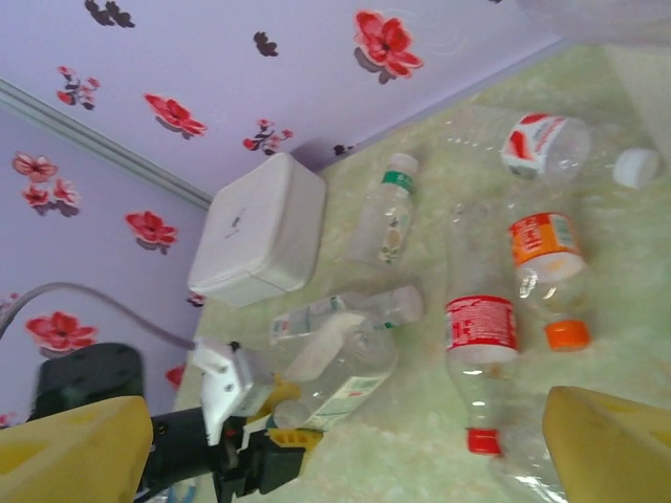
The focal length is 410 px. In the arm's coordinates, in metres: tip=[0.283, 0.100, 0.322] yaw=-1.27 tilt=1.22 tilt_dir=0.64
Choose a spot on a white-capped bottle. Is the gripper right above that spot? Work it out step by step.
White-capped bottle: pixel (381, 233)
Going straight down, the gripper lands: below the picture
Offset right in the picture ≈ -0.166 m
Offset up in the picture ≈ 0.302 m
Picture right, in the arm's axes = (cos(yaw), sin(yaw)) = (cos(-1.27), sin(-1.27)) = (0.296, -0.955)
Picture up, in the arm's axes = (-sin(yaw), cos(yaw)) = (0.955, 0.296)
Move = offset right × picture right + offset up × picture up = -0.166 × (0.296, -0.955) + 0.302 × (0.955, 0.296) = (0.239, 0.248) m
Target = tip + move = (0.283, 0.100) + (0.239, 0.248) = (0.522, 0.348) m
Length of the move = √(0.239² + 0.248²) = 0.344 m
Lined up (within 0.02 m)? 0.344 ≥ 0.02, so no
